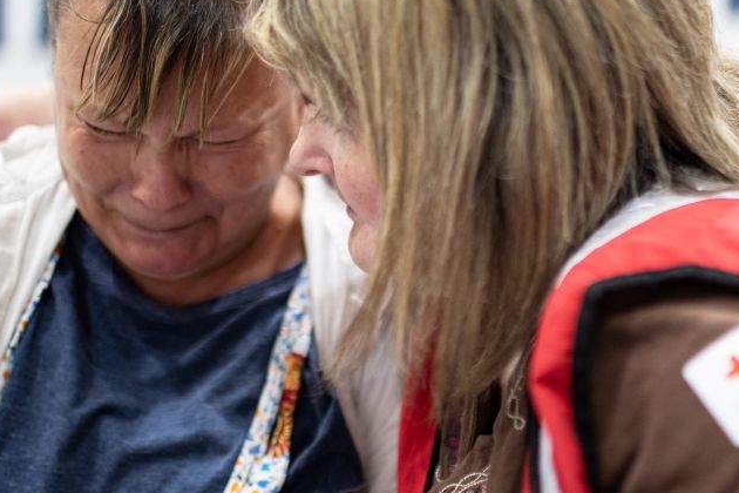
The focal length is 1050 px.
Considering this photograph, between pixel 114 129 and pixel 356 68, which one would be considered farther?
pixel 114 129

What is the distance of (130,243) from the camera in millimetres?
1427

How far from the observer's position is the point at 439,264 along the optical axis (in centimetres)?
94

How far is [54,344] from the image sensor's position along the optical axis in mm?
1423

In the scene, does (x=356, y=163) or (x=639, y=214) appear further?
(x=356, y=163)

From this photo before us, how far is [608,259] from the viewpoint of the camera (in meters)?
0.80

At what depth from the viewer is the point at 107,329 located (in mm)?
1462

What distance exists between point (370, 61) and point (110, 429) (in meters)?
0.67

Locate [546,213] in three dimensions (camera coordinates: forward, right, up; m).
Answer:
(0.90, 0.15, 0.03)

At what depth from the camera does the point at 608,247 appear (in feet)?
2.68

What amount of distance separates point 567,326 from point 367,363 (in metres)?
0.68

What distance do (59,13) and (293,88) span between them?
1.24 feet

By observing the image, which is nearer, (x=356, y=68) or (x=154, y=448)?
(x=356, y=68)

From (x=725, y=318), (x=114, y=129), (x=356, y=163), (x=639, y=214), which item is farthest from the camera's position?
(x=114, y=129)

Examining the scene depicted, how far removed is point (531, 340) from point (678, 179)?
7.9 inches

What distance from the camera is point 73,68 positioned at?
1.32 m

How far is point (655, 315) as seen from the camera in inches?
29.9

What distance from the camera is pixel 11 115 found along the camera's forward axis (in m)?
1.84

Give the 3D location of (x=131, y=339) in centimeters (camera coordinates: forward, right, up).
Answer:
(146, -32, -13)

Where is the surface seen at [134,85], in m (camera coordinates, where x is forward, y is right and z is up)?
(1.27, -0.28, 0.19)

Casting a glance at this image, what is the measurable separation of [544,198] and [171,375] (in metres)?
0.71

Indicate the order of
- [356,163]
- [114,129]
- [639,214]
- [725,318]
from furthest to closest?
[114,129] → [356,163] → [639,214] → [725,318]

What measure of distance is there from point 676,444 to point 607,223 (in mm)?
231
